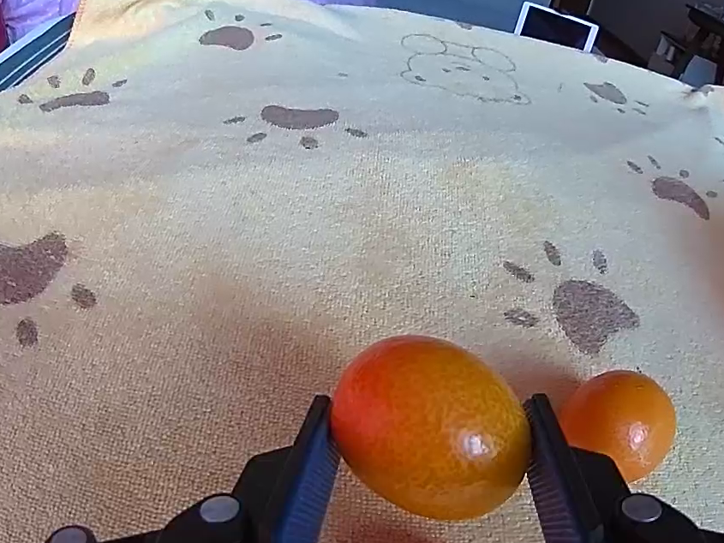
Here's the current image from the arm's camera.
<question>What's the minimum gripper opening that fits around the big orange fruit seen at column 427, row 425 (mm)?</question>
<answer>43</answer>
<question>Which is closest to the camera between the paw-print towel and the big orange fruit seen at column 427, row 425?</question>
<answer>big orange fruit</answer>
